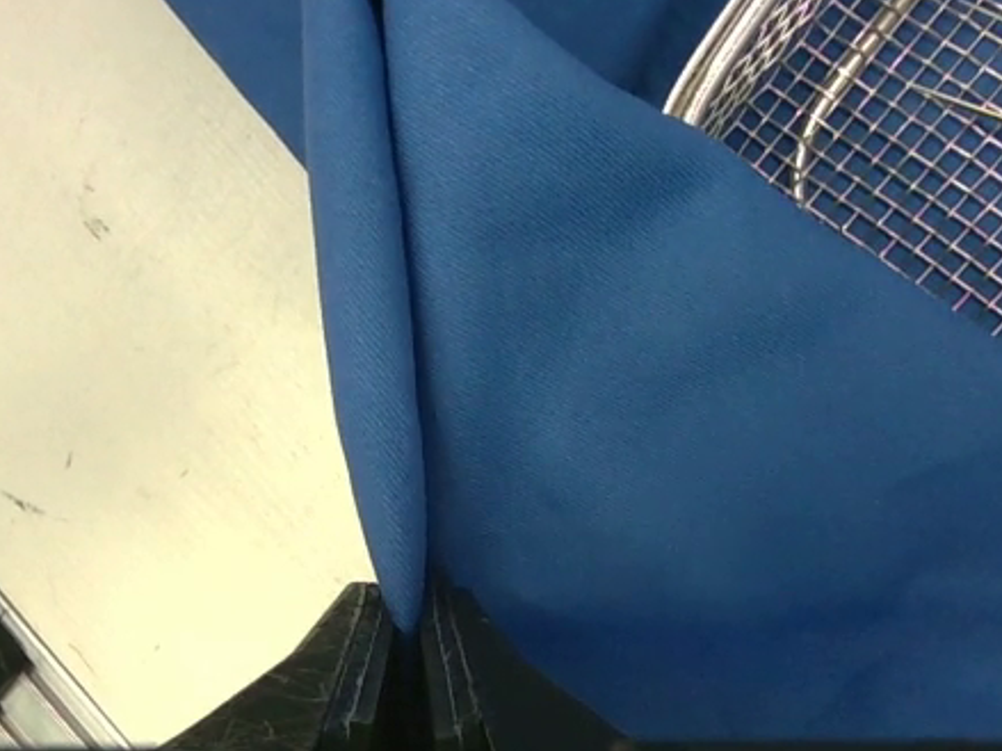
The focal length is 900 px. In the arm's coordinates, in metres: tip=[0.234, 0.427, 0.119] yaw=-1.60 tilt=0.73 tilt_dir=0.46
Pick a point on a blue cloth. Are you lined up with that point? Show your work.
Blue cloth: pixel (749, 491)
Going straight down, the gripper lands at: (547, 461)
Error right in the image ≈ 0.054 m
Error up in the image ≈ 0.015 m (as if seen from straight overhead; perspective puts the point's pixel below the landing spot)
Image right, in the arm's axes = (cos(yaw), sin(yaw)) = (cos(-1.60), sin(-1.60)) = (-0.029, -1.000)
Image up, in the arm's axes = (-sin(yaw), cos(yaw)) = (1.000, -0.029)
Move = error right × image right + error up × image up = 0.054 × (-0.029, -1.000) + 0.015 × (1.000, -0.029) = (0.013, -0.054) m
New position = tip + move = (0.234, 0.427) + (0.013, -0.054) = (0.247, 0.373) m
Distance to move = √(0.013² + (-0.054)²) = 0.056 m
Lined up (within 0.02 m)? 0.056 ≥ 0.02, so no
